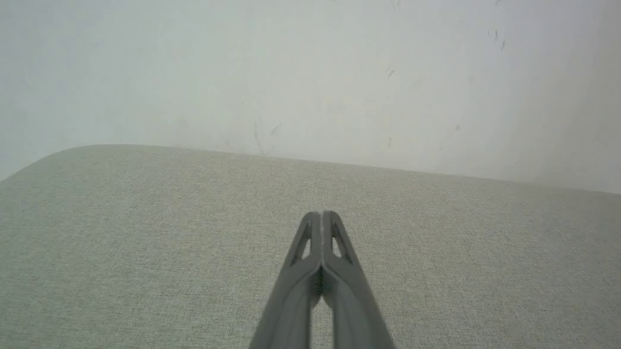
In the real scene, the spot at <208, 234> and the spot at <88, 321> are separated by 4.1 inches, point to point.
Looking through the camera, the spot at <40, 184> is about 14.2 inches away.
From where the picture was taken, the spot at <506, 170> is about 23.5 inches away.
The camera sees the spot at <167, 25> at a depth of 19.3 inches.
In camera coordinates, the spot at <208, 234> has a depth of 11.0 inches.
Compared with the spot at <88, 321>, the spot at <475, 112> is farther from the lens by 13.1 inches.
